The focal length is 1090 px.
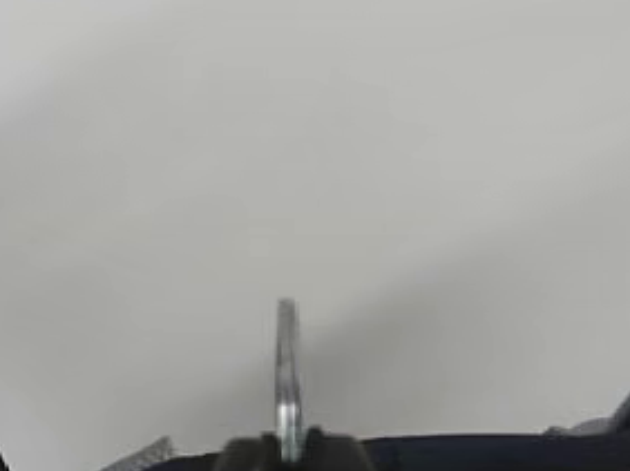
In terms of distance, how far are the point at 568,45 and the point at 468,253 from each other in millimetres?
135

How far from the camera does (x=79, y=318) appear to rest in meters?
0.491

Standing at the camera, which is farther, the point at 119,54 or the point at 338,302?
the point at 119,54

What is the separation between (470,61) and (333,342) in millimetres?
175

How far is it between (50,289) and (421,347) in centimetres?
18.1

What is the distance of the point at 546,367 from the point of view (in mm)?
417

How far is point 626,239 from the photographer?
44.8 centimetres

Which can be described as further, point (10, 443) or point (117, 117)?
point (117, 117)

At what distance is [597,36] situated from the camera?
53.3cm

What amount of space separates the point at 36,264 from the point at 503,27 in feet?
0.846

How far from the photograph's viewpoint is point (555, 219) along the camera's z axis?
1.522 ft

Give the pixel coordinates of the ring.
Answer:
[284, 367]

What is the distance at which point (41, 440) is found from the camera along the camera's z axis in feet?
1.476

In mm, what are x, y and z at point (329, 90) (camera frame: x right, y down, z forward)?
(7, -73, 555)

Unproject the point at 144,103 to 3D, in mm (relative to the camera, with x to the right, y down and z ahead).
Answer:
(-91, -70, 583)

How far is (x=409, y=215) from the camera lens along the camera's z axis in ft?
1.590

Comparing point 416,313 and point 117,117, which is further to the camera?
point 117,117

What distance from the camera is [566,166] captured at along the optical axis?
483mm
